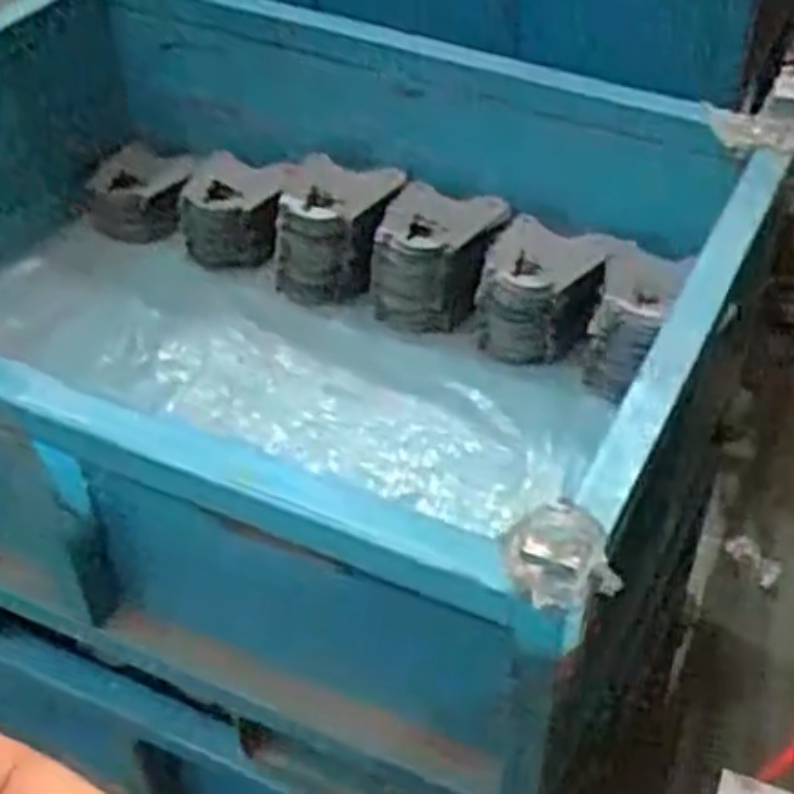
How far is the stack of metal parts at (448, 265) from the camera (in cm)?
136.8
